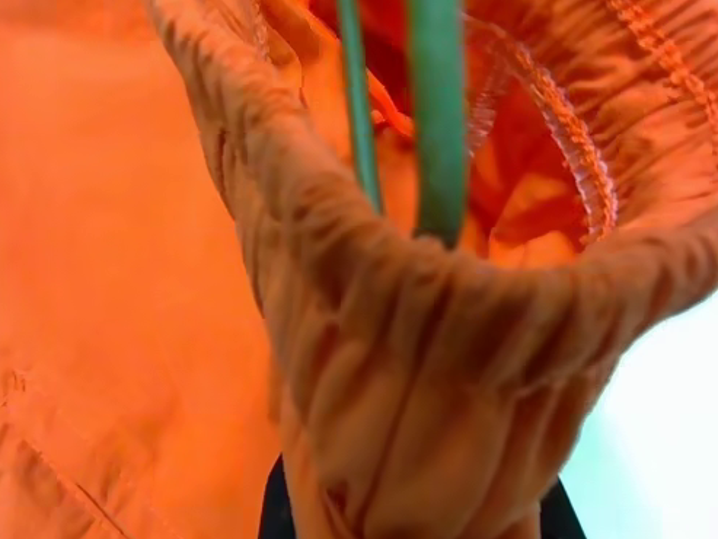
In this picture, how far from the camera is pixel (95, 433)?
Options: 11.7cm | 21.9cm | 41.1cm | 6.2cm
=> 11.7cm
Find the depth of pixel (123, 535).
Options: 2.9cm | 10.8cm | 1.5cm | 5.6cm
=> 10.8cm
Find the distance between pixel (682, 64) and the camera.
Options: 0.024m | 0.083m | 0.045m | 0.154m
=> 0.083m
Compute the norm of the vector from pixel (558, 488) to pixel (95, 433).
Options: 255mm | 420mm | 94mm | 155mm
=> 94mm
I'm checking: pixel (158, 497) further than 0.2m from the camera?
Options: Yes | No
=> No
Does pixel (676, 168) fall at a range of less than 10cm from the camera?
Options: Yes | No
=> Yes
